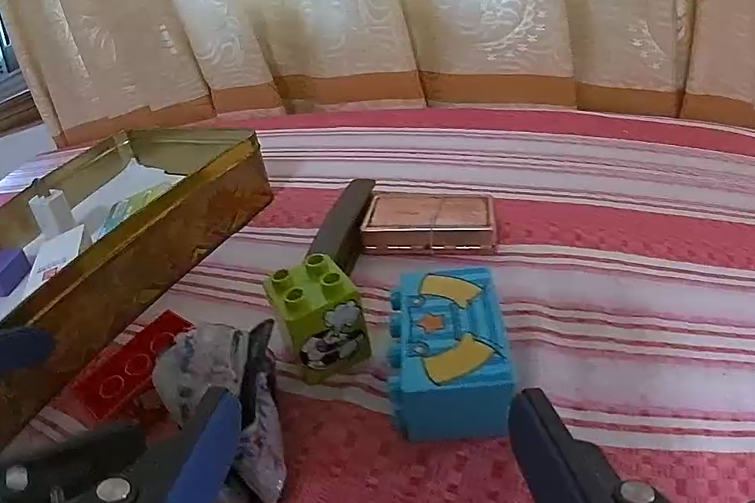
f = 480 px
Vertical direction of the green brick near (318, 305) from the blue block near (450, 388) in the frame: up
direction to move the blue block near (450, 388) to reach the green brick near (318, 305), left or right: left
